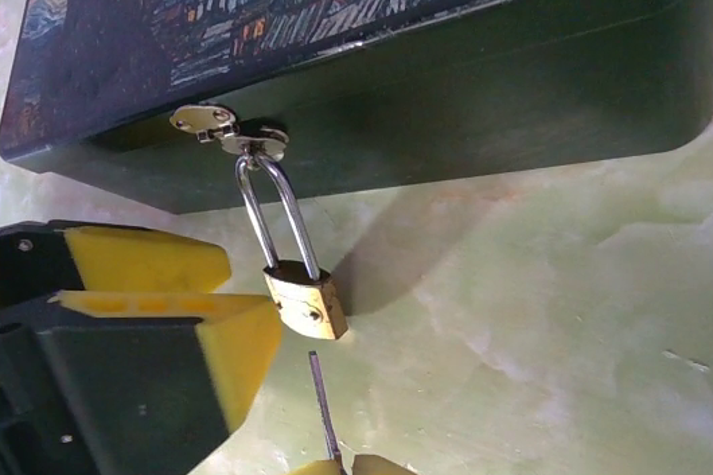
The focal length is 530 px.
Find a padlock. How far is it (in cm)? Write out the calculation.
Position in the image: (303, 292)
Edges: (244, 155), (323, 338)
Apparent size = √((323 - 244)² + (338 - 155)²) = 199 px
Physical size ≈ 7.2 cm
Depth = focal length · physical size / apparent size = 530 · 7.2 / 199 = 19.2 cm
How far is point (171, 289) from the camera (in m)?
0.215
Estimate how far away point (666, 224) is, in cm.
14.7
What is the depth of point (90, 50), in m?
0.182
